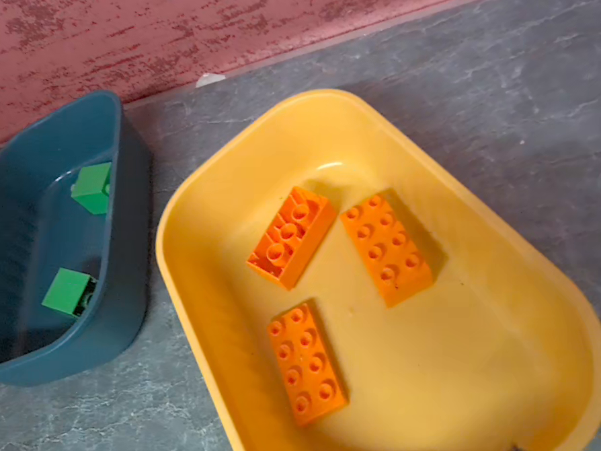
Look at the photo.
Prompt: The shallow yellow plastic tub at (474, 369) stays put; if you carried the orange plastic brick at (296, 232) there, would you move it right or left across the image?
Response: right

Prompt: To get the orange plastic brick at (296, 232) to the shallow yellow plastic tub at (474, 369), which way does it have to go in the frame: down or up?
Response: down

